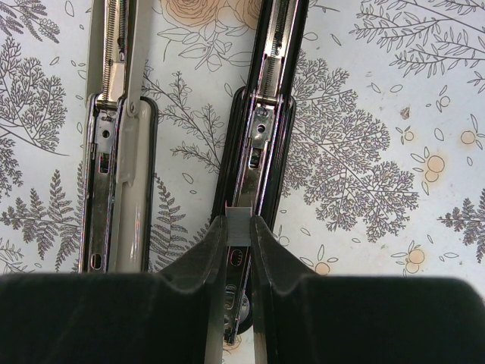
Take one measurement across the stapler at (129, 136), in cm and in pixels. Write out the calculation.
Real span: about 3.9 cm
Edge pixels: (84, 135), (156, 138)
Span in pixels = sqrt((156 - 84)^2 + (138 - 135)^2) = 72 px
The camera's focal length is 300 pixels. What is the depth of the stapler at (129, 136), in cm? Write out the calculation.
Distance = focal length * real span / span in pixels = 300 * 3.9 / 72 = 16.2 cm
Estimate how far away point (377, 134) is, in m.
0.18
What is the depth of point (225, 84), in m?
0.18
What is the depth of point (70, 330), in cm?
3.0
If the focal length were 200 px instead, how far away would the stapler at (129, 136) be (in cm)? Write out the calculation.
Distance = focal length * real span / span in pixels = 200 * 3.9 / 72 = 10.8 cm
